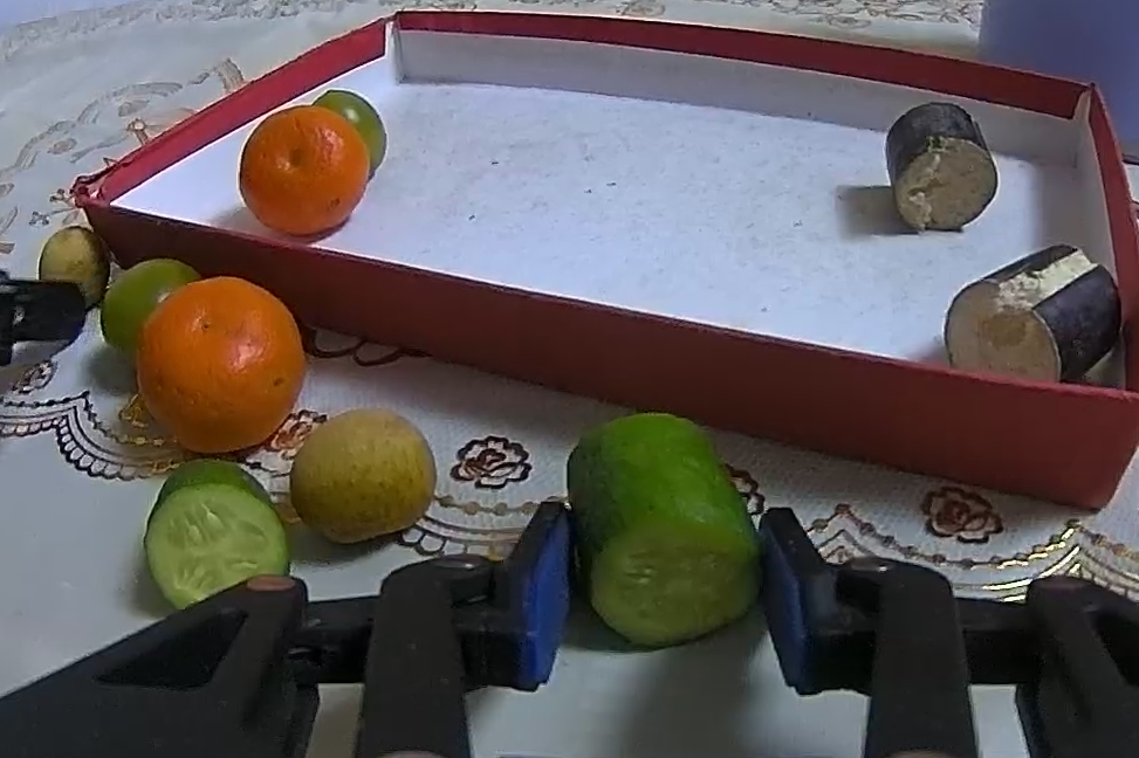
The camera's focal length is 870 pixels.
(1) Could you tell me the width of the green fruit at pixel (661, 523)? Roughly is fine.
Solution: 3 centimetres
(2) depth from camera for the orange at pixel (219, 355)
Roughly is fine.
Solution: 18 centimetres
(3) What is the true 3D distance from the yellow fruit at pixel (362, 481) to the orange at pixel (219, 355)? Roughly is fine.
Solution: 5 centimetres
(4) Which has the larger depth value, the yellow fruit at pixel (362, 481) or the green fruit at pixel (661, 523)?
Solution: The yellow fruit
